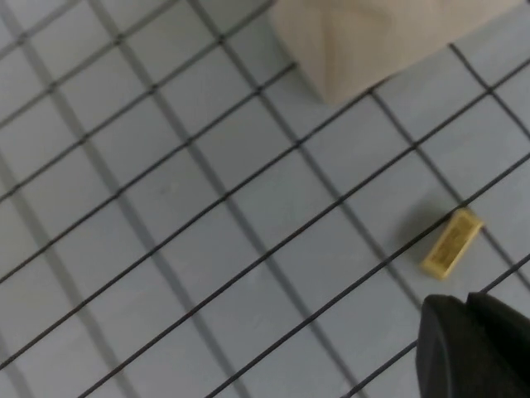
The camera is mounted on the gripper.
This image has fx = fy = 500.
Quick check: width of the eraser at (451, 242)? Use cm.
1.4
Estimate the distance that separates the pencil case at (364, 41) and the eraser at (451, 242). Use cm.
11.1
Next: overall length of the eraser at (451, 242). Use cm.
3.9
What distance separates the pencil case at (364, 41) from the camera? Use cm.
25.3
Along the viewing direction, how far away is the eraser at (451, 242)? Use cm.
25.8
